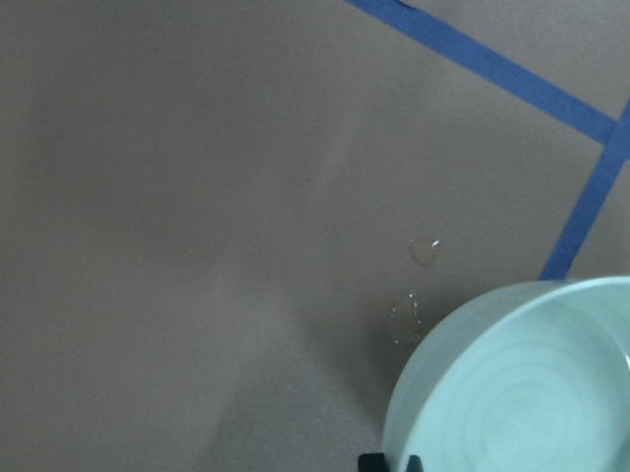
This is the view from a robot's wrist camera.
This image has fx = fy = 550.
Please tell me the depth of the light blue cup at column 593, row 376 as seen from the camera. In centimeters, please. Approx. 20.1 cm
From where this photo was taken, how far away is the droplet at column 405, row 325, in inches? Approx. 7.8 in
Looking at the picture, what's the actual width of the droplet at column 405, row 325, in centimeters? Approx. 1.1 cm
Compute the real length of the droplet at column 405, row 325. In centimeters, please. Approx. 1.9 cm
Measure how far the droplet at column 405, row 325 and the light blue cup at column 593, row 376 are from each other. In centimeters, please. Approx. 7.1 cm
